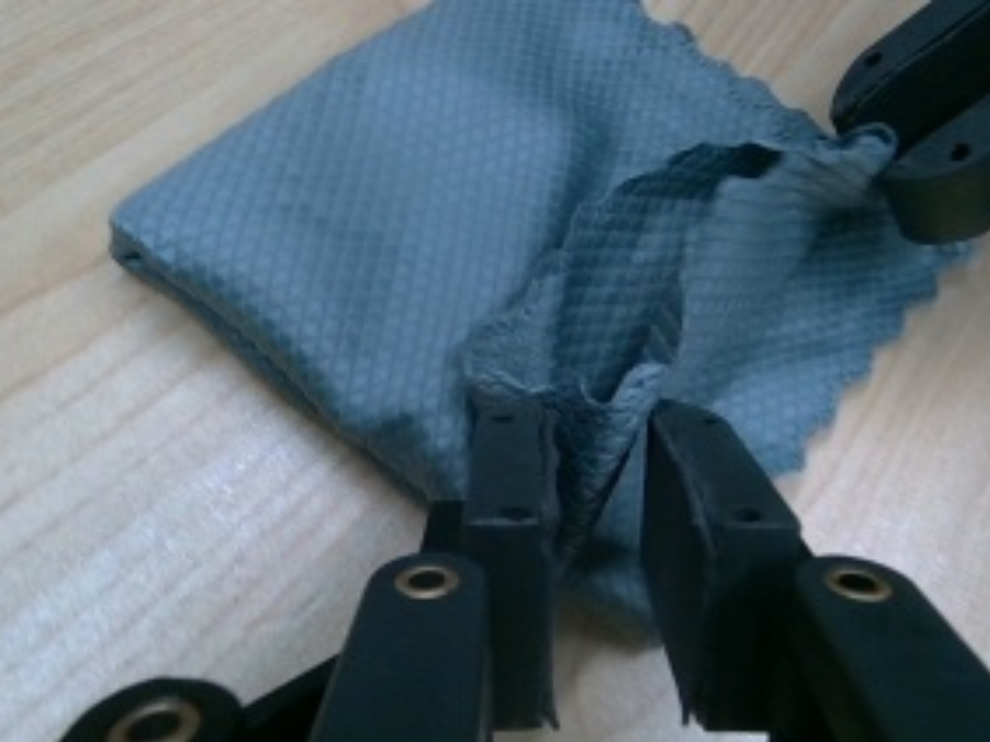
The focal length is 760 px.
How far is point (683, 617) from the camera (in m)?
0.078
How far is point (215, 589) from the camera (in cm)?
10.8
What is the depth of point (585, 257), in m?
0.108
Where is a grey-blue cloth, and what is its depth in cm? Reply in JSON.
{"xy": [529, 211], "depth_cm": 13.2}
